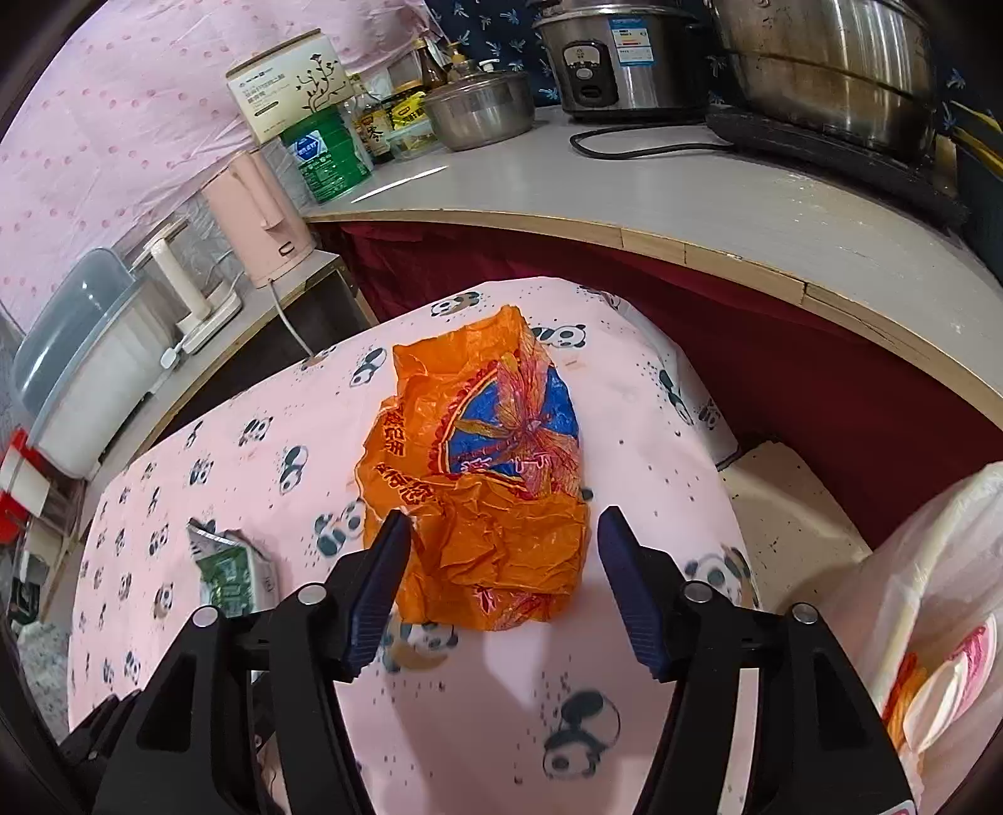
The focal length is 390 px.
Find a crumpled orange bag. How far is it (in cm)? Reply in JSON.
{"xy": [489, 477], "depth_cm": 13.4}
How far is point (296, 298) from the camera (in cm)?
50.8
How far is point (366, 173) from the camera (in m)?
0.614
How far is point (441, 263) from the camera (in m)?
0.520
